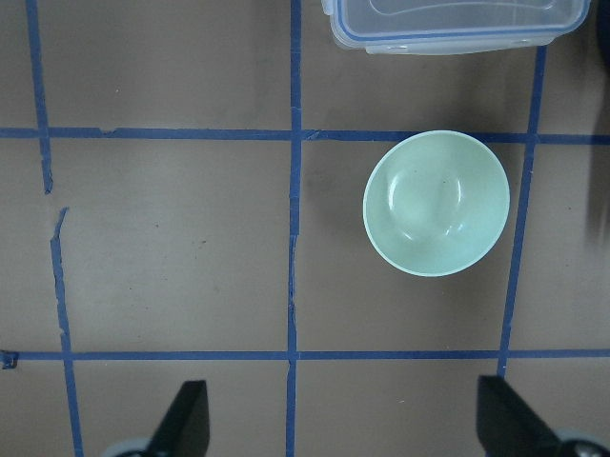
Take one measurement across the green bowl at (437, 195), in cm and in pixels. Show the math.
Actual size ≈ 13.4 cm
Edges: (436, 130), (436, 275)
Apparent size = 275 − 130 = 145 px
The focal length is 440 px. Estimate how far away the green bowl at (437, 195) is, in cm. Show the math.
Depth = focal length × actual size ÷ apparent size = 440 × 13.4 ÷ 145 = 40.7 cm
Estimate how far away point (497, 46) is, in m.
0.36
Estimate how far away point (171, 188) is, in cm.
44.7
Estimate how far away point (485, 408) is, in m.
0.14
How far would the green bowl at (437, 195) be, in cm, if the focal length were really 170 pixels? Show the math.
Depth = focal length × actual size ÷ apparent size = 170 × 13.4 ÷ 145 = 15.7 cm
